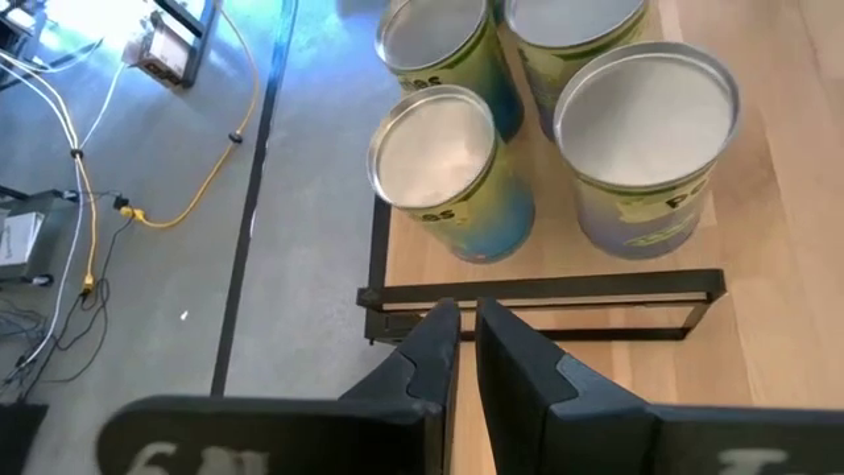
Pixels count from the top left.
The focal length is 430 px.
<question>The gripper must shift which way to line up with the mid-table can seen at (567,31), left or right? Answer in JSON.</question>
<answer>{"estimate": "right"}</answer>
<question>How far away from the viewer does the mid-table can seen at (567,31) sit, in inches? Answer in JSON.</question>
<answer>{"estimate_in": 7.9}</answer>
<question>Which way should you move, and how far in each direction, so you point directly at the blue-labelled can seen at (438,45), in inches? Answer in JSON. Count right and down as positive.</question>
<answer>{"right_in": -0.1, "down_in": -3.0}</answer>
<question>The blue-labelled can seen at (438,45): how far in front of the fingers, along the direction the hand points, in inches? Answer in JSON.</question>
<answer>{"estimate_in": 6.2}</answer>
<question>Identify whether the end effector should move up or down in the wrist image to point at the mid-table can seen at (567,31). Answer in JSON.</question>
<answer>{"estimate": "up"}</answer>
